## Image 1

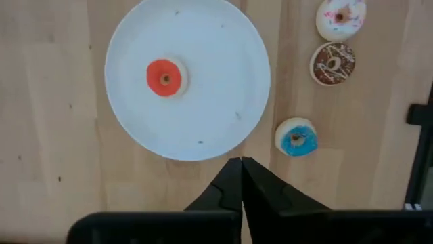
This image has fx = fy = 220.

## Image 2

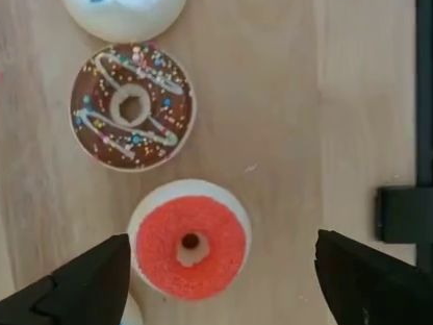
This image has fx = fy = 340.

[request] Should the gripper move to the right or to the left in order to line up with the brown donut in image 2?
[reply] Left.
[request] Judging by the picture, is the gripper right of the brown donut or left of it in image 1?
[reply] Left.
